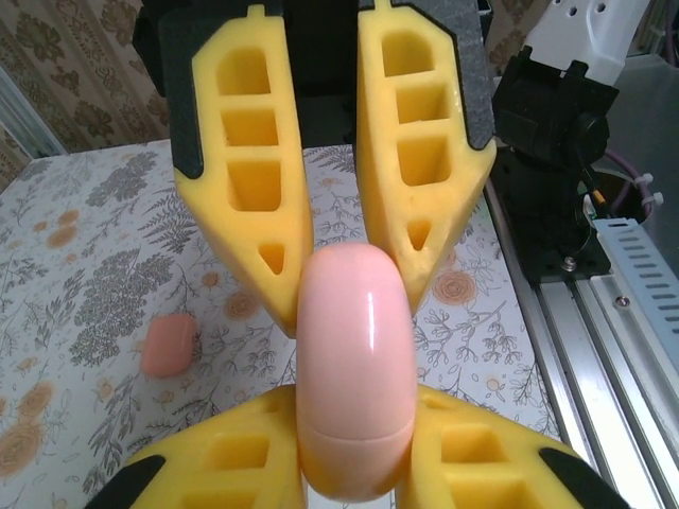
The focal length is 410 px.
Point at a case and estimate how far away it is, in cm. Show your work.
Location: (355, 371)
Opposite edges: (297, 371), (416, 371)
Size in the image = 416 − 297 = 119 px
Real size ≈ 1.9 cm
Depth = focal length × real size / size in the image = 410 × 1.9 / 119 = 6.5 cm
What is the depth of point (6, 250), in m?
0.54
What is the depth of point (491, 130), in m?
0.09
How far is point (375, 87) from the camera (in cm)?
8.6
